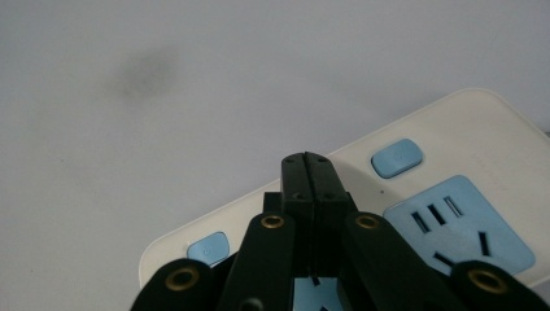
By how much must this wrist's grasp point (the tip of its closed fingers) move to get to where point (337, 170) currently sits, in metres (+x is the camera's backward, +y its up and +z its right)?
(-0.002, 0.000, 0.017)

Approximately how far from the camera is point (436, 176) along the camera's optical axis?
104 millimetres

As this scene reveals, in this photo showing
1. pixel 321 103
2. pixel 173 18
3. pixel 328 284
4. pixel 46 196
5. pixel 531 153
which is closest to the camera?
pixel 328 284

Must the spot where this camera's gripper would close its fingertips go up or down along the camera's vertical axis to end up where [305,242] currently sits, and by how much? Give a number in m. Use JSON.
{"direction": "down", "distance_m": 0.017}

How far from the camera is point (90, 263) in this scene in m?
0.155

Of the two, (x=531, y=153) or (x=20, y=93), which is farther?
(x=20, y=93)

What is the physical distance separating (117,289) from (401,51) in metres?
0.206

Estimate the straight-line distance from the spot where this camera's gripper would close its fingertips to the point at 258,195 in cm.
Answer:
1.8

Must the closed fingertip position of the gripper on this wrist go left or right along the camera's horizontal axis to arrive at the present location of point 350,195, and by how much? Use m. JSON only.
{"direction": "right", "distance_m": 0.020}

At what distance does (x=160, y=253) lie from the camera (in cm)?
11.5

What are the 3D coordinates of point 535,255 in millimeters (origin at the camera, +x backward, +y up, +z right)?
(-88, -31, 81)

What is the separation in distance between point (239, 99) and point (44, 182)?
146 millimetres

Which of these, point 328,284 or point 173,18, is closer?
point 328,284

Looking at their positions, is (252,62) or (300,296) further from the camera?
(252,62)

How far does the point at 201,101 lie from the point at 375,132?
11.8 centimetres

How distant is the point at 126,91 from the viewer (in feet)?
0.695

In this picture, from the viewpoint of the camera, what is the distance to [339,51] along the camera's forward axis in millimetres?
178

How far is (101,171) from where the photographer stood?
0.600 feet

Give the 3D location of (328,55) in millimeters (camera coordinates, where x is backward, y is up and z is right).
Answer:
(-179, 64, 34)

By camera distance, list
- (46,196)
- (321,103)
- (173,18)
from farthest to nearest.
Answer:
(173,18)
(46,196)
(321,103)

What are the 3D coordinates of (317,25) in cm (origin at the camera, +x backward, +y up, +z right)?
(-19.3, 8.9, 2.9)

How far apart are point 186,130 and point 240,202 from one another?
0.273ft

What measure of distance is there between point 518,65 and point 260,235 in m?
0.166

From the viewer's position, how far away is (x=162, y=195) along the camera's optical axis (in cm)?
16.3

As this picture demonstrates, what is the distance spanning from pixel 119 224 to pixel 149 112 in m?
0.078

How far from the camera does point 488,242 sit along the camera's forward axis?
0.300ft

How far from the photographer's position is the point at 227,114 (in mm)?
178
